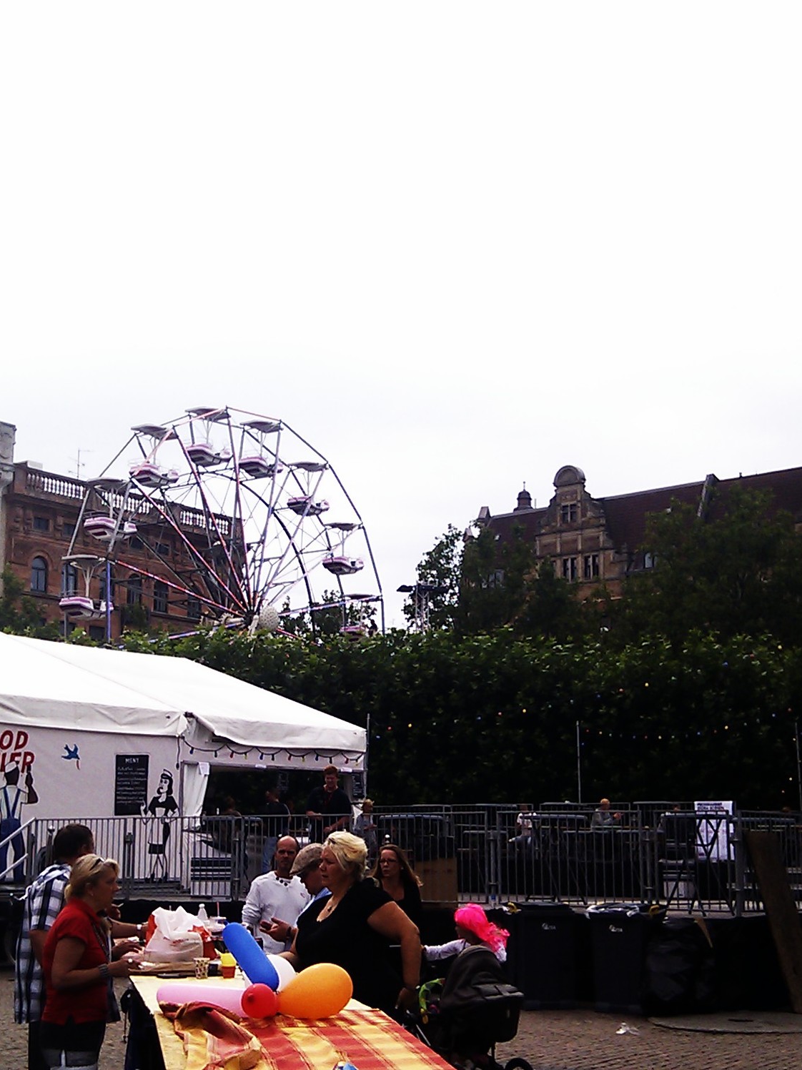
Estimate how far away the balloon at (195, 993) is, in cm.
556.2
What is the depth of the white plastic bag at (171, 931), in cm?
771.5
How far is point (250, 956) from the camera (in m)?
5.559
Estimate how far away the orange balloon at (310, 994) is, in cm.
534.8
